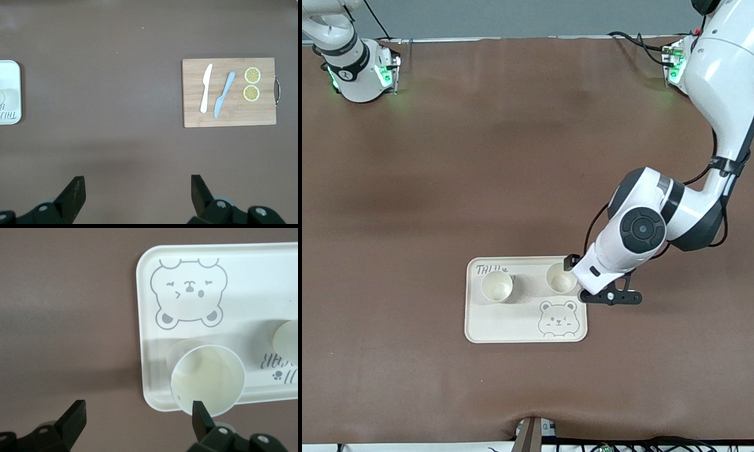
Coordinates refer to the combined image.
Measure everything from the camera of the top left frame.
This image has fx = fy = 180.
What is the direct line distance between the point at 107,181 and the wooden cutting board near 229,92 (cm)? Number only.
Answer:
53
What's the distance to the wooden cutting board near 229,92 from the camera position (cm)? Number only.
Answer:
63
Give me the range from the camera to the point at 252,187. In cm, please. Number only.
Answer:
64
Compute the depth of the point at 225,112 in camera coordinates. In cm, please. Number only.
Answer:
63
How far away does the point at 41,164 sit from the point where this was shot (cm)? Number only.
Answer:
62
Estimate how far from the lens the point at 203,96 is. In cm, please. Number only.
Answer:
63
